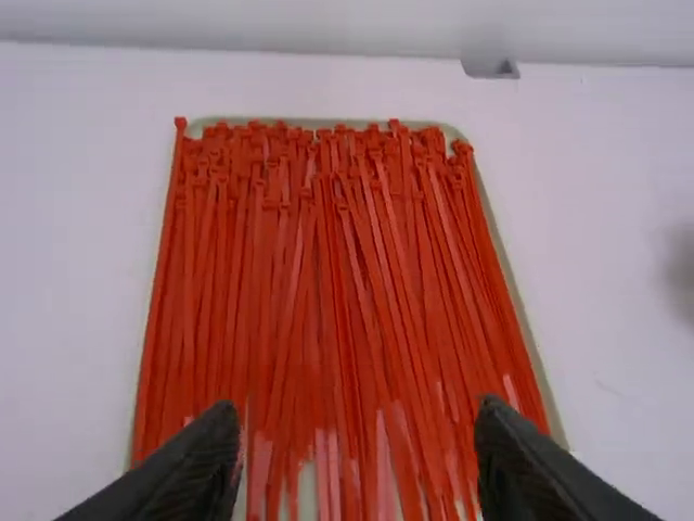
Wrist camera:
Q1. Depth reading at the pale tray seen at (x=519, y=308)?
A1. Maybe 0.315 meters.

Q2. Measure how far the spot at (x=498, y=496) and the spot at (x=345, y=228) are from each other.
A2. Close to 0.256 meters.

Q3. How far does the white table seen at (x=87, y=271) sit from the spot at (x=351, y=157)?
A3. 0.221 meters

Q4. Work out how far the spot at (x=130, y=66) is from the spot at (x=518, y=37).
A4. It comes to 0.424 meters.

